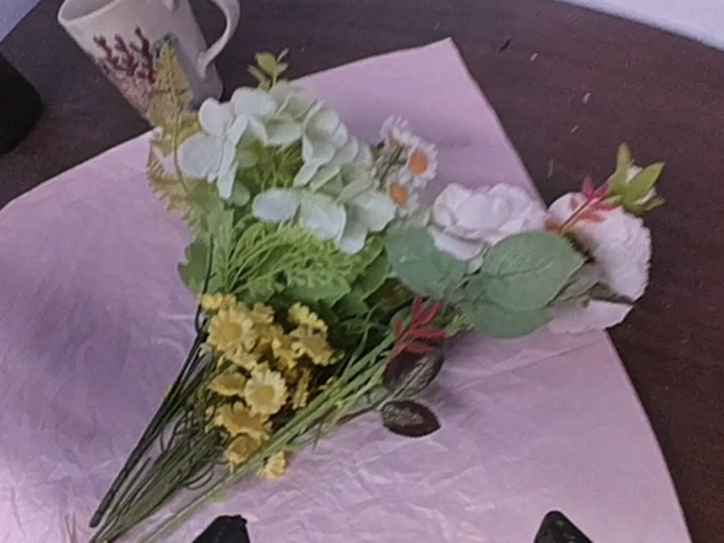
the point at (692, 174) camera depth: 28.3 centimetres
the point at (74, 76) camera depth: 48.3 centimetres
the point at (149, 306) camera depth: 31.4 centimetres
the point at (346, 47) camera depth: 39.6 centimetres
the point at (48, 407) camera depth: 29.1 centimetres
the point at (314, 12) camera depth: 43.2 centimetres
